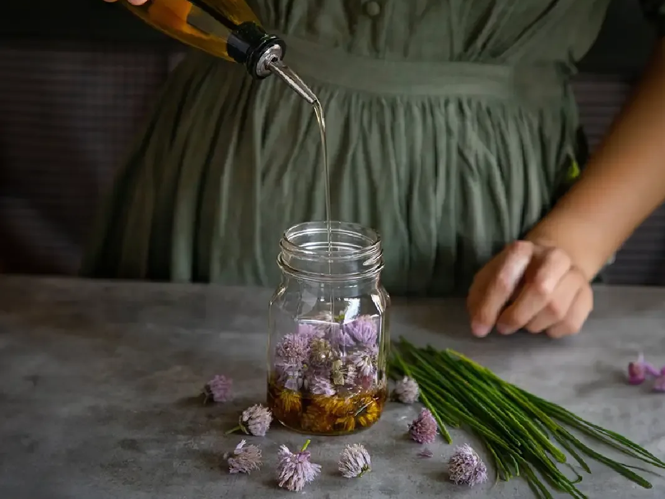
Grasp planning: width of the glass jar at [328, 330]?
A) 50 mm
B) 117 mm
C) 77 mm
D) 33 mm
C)
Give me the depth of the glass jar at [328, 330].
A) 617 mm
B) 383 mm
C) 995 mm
C)
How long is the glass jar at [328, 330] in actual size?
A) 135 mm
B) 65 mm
A)
